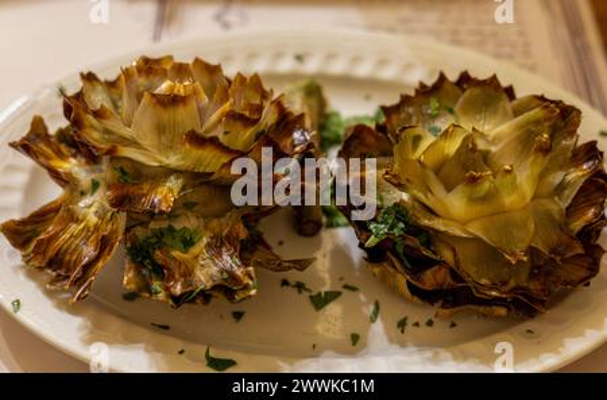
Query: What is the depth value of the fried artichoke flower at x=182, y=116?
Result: That's 38.2 cm.
